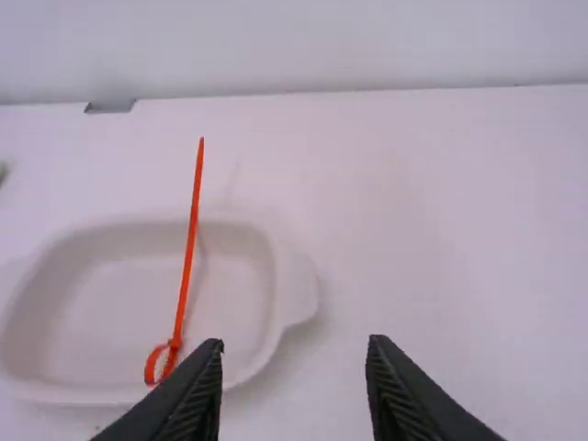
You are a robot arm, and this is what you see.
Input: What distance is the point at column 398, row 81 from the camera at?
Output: Approximately 52.0 cm
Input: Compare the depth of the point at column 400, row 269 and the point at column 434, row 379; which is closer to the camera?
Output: The point at column 434, row 379
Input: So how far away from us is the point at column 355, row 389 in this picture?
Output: Approximately 24.2 cm
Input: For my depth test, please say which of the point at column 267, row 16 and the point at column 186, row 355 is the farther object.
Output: The point at column 267, row 16
